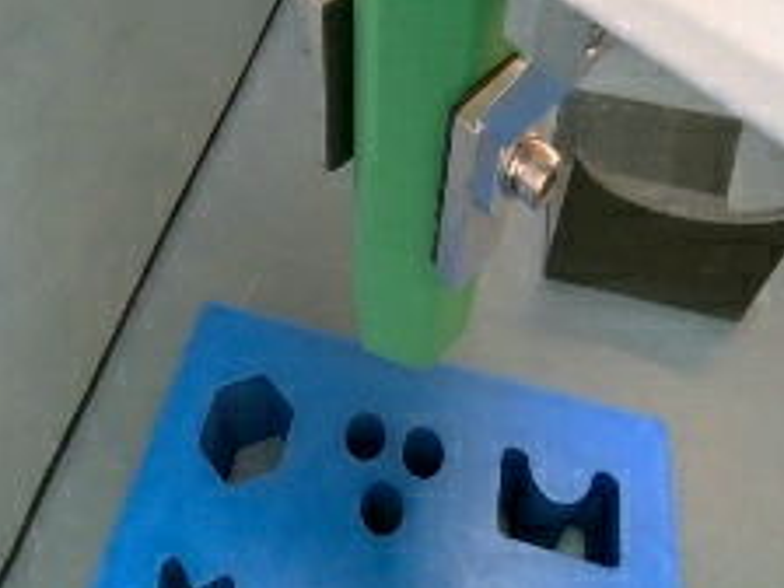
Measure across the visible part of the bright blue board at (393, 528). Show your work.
Physical size ~ 23.3 cm
Opposite edges: (117, 528), (673, 528)
Size in pixels = 673 - 117 = 556 px
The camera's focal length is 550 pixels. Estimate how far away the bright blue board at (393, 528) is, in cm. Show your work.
Depth = focal length * physical size / size in pixels = 550 * 23.3 / 556 = 23.0 cm
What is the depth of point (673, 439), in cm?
29.8
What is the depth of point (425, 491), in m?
0.235
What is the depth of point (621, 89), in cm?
43.7
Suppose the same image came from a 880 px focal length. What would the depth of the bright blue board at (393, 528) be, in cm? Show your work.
Depth = focal length * physical size / size in pixels = 880 * 23.3 / 556 = 36.9 cm
